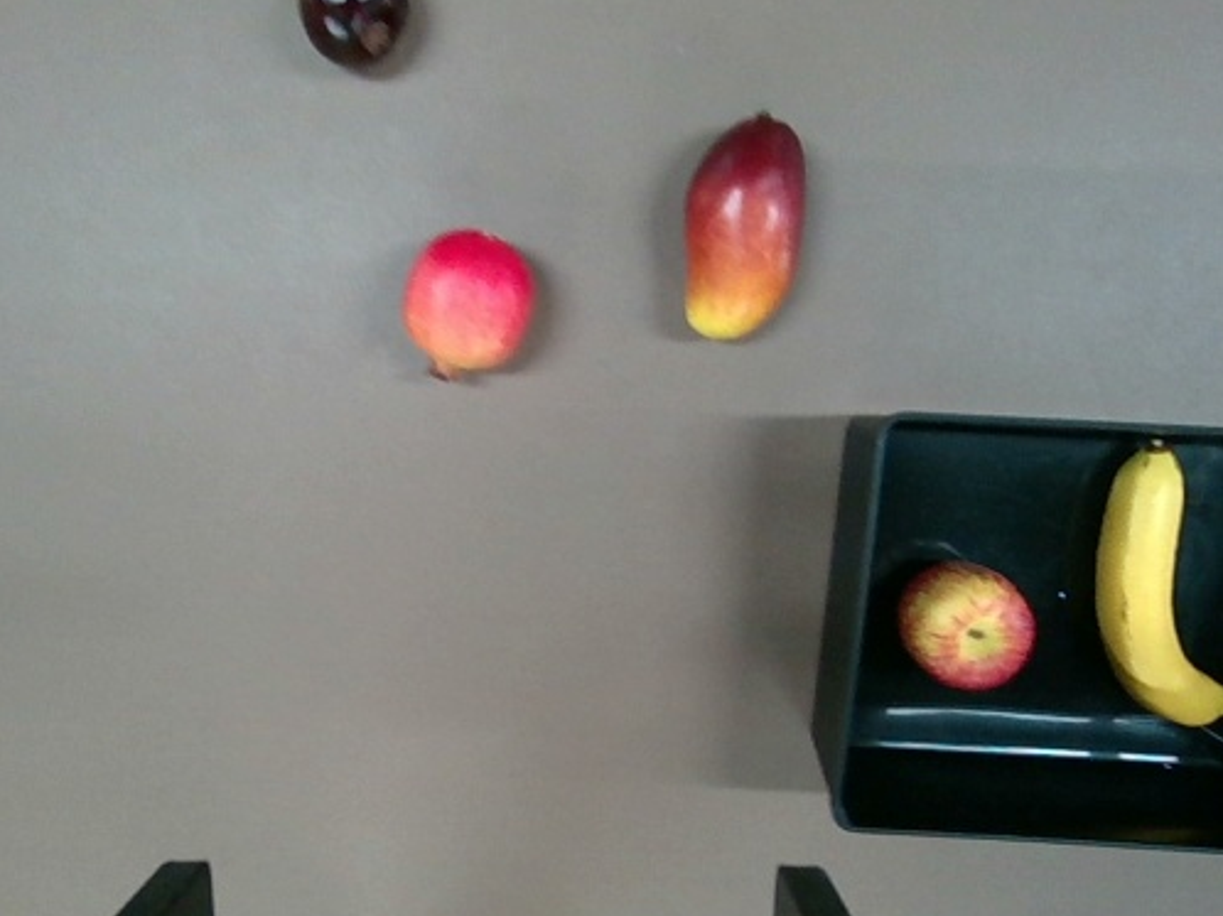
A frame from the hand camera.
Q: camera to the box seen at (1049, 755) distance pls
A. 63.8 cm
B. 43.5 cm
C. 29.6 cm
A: A
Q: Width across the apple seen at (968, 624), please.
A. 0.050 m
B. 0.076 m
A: B
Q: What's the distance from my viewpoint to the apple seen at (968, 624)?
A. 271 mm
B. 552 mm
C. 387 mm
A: B
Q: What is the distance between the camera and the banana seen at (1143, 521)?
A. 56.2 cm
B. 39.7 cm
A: A
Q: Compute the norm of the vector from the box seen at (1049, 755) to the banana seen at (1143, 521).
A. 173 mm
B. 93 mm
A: A
